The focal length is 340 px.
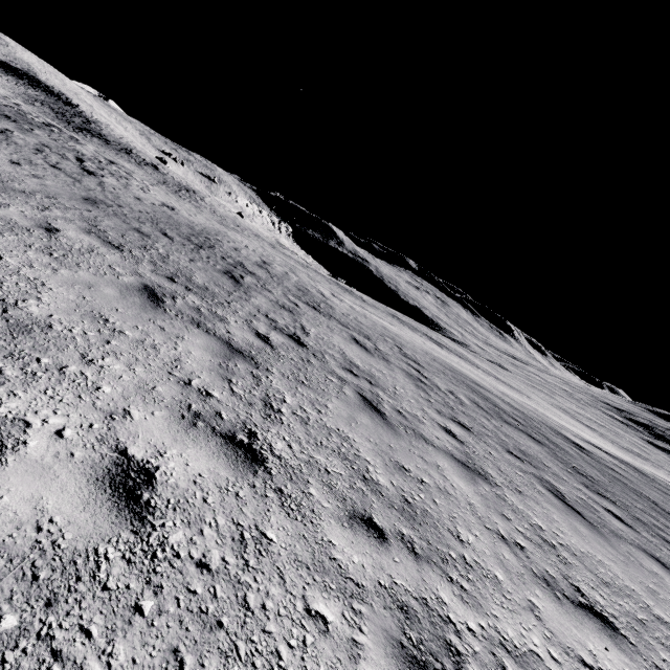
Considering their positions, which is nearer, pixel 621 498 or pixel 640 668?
pixel 640 668

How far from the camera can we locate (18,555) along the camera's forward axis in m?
1.55

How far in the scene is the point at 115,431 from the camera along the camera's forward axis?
8.32ft

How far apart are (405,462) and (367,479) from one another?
104cm

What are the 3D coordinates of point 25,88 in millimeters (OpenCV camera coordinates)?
(-62736, -49998, 67938)

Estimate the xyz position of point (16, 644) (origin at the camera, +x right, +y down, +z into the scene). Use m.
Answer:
(-1.23, 1.19, 1.29)

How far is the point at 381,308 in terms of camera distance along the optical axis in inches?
2269

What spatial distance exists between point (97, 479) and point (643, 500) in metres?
13.1

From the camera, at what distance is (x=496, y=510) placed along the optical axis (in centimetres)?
461

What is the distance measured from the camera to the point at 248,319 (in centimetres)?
679

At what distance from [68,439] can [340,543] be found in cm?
211

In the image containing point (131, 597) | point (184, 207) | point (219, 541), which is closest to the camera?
point (131, 597)

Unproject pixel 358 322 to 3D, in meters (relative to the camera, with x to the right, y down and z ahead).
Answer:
(0.92, -0.47, 13.03)

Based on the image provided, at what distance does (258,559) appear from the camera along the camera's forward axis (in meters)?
2.16

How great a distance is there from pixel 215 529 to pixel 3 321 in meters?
2.74

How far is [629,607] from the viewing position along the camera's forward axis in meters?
4.03

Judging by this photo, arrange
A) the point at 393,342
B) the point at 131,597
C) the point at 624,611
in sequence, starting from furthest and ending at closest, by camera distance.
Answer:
the point at 393,342, the point at 624,611, the point at 131,597

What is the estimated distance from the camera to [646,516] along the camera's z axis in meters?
8.17

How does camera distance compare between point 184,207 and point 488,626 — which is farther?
point 184,207

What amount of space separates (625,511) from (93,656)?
34.0ft

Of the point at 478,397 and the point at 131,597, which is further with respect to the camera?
the point at 478,397

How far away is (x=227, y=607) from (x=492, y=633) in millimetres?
2147

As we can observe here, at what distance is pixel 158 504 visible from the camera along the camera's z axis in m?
2.16
